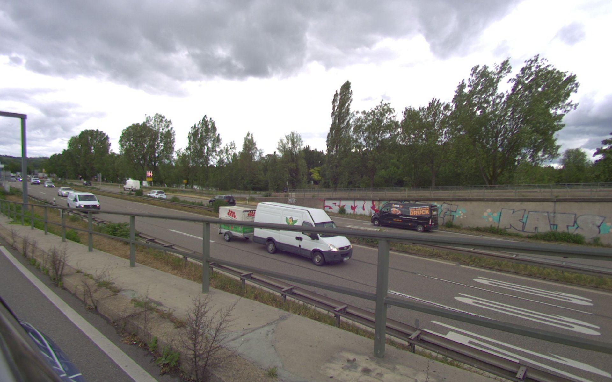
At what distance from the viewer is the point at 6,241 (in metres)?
10.2

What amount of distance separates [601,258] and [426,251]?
473 inches

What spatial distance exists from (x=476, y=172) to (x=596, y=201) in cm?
2167

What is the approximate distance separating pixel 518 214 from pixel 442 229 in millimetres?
7292

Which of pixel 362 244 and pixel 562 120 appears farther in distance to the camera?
pixel 562 120

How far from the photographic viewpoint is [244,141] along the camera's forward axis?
262 feet

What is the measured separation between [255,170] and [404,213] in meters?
48.2

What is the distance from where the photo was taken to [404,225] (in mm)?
29124

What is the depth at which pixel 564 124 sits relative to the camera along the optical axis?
3450 centimetres

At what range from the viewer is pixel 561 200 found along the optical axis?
25874mm

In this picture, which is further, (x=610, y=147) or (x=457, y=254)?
(x=610, y=147)

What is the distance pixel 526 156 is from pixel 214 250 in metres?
36.2

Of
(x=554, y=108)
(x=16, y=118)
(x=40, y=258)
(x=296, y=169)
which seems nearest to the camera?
(x=40, y=258)

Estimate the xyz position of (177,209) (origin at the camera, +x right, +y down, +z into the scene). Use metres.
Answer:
(-14.84, 2.29, 38.05)

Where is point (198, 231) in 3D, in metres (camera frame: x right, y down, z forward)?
(-7.88, 3.07, 24.32)

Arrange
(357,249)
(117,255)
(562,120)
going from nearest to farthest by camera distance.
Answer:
(117,255) → (357,249) → (562,120)

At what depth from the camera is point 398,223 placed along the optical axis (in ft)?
96.9

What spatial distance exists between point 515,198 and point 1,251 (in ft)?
109

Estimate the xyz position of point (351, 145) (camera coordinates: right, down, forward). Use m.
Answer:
(7.31, -6.31, 46.25)

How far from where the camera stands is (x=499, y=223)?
28.9 metres

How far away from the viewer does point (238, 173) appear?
7865cm

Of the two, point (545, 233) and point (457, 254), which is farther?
point (545, 233)

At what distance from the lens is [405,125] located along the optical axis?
4432 centimetres
